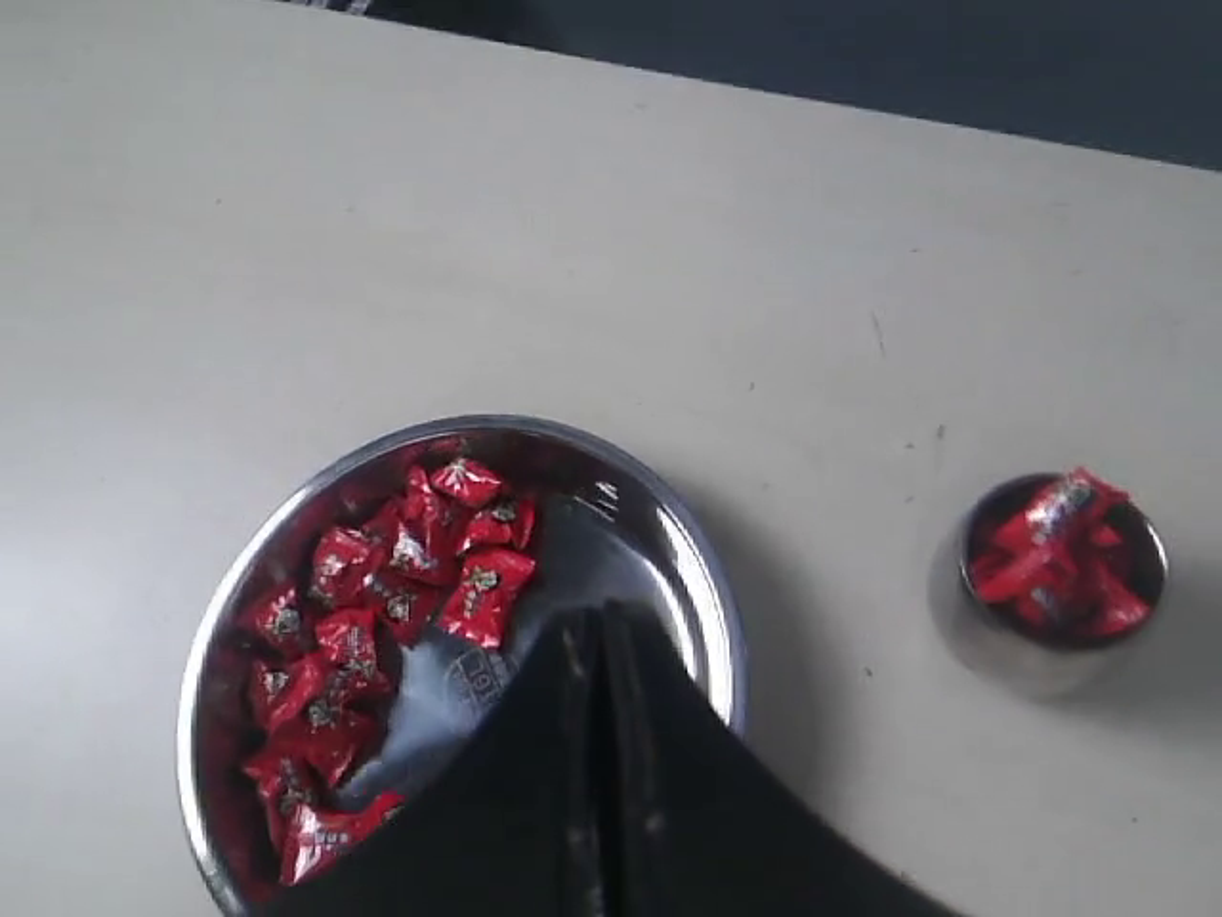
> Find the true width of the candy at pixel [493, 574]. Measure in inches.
1.0 in
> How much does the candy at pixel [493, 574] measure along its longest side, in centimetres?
4.2 cm
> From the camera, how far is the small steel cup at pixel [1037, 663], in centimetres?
33.6 cm
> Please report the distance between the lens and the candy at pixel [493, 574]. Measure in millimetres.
423 mm
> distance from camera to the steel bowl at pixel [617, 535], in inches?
17.2 in
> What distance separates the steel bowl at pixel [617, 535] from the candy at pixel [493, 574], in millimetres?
60 mm
